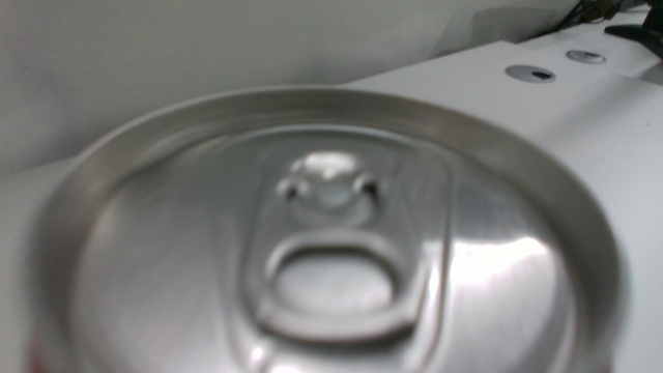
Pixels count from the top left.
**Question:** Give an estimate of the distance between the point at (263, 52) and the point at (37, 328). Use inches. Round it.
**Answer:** I get 10 in.

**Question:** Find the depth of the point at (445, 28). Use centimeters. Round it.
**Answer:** Looks like 59 cm.

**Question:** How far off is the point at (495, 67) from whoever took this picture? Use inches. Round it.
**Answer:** About 20 in.

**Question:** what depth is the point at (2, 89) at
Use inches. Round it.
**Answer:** It's 10 in away.

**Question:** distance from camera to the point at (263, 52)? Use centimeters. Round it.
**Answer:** That's 38 cm.

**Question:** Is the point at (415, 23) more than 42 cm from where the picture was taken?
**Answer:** Yes

